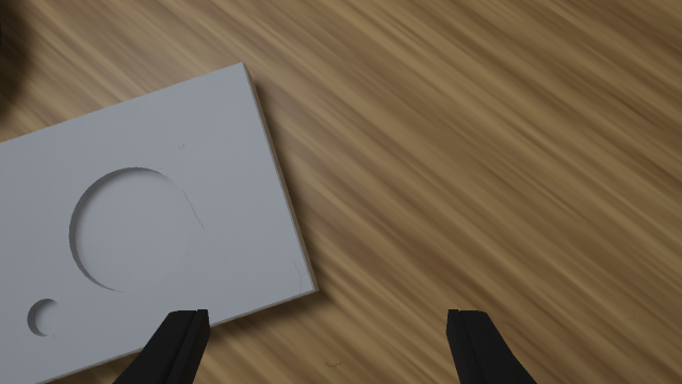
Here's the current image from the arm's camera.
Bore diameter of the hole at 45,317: 1 cm
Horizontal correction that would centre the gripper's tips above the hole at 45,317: 9 cm
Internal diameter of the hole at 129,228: 4 cm
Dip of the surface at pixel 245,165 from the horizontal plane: 0°
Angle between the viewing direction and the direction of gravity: 12°
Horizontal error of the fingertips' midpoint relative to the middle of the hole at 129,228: 7 cm
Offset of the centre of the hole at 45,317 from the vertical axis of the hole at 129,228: 3 cm
